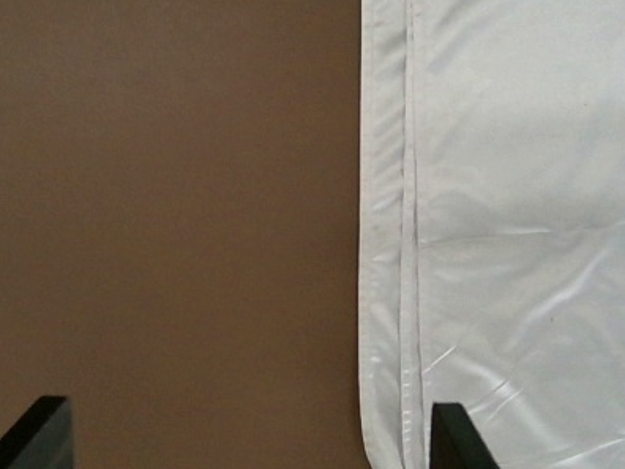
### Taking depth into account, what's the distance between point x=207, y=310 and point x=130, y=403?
0.135 m

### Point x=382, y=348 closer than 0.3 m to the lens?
no

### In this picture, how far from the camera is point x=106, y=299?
0.618 m

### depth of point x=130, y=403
0.647 m

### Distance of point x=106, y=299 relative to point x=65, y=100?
0.202 m

